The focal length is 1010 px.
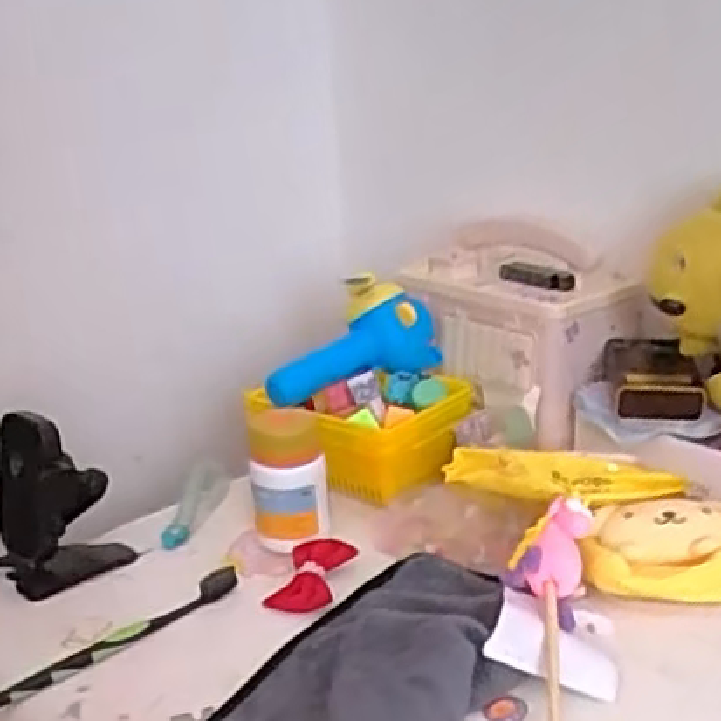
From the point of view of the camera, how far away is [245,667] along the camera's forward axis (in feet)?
1.88

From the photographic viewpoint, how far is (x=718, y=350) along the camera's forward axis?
2.274ft

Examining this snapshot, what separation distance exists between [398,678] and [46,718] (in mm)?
203

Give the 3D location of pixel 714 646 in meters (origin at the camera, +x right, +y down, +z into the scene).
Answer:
(0.201, 0.162, 0.549)

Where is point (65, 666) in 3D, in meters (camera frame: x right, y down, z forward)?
(-0.174, 0.181, 0.583)

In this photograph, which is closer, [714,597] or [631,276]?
[714,597]

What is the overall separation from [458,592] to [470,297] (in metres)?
0.24

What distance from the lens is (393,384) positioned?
0.74 metres

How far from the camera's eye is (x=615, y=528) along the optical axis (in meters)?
0.62

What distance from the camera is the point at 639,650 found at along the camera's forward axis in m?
0.56

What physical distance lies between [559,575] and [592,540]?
0.05 m

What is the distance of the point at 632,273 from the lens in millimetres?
775

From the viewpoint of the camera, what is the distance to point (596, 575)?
60.3 centimetres

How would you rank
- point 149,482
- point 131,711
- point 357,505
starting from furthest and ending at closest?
point 149,482, point 357,505, point 131,711

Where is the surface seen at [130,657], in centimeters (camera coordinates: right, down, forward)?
(-13.9, 17.9, 59.2)

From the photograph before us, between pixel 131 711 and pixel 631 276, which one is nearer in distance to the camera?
pixel 131 711

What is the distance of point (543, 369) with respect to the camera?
0.72 metres

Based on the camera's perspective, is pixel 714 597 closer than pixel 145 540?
Yes

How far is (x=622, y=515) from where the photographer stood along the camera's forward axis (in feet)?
2.04

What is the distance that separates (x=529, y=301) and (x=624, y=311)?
0.08 m

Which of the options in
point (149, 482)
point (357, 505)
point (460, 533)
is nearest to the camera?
point (460, 533)

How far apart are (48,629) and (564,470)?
0.34 metres

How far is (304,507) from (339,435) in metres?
0.05
